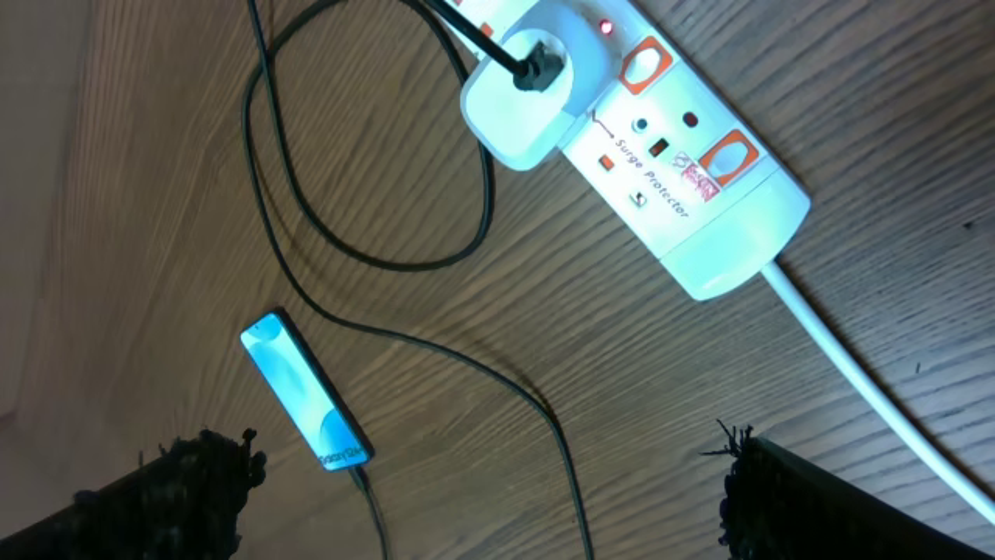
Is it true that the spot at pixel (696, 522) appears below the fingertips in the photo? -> Yes
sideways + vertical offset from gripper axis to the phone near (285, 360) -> Left 18.7 cm, then down 18.2 cm
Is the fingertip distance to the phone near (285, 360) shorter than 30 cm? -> No
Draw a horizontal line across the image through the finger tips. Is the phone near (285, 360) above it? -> Yes
